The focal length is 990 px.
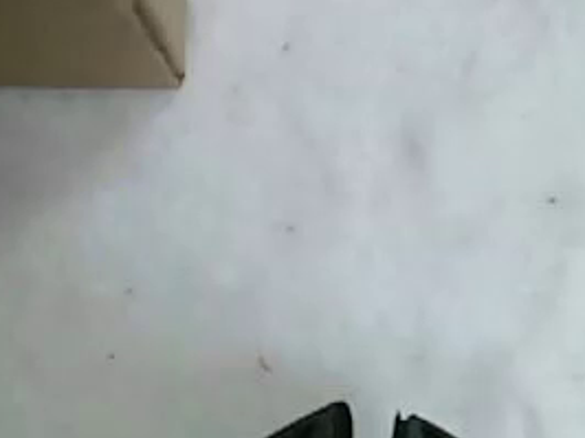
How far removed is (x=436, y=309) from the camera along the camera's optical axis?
0.146 m

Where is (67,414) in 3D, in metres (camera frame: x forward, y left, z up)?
(0.146, 0.032, -0.028)

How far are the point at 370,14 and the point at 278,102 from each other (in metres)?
0.019

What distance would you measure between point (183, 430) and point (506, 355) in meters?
0.049

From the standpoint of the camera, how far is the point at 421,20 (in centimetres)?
15.4

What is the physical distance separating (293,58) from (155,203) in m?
0.030

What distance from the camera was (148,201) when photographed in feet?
0.496

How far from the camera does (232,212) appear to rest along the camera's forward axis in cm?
15.0

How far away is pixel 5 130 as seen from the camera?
0.506ft

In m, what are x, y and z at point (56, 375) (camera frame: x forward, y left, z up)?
(0.148, 0.034, -0.023)

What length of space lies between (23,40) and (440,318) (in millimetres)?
67

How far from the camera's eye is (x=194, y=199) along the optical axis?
5.94 inches

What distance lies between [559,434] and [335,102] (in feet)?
0.197

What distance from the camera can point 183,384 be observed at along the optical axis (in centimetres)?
14.6

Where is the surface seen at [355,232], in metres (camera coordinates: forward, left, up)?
(0.149, -0.009, -0.002)

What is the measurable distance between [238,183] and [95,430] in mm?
41

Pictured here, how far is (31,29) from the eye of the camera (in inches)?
5.08

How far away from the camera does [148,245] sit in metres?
0.150
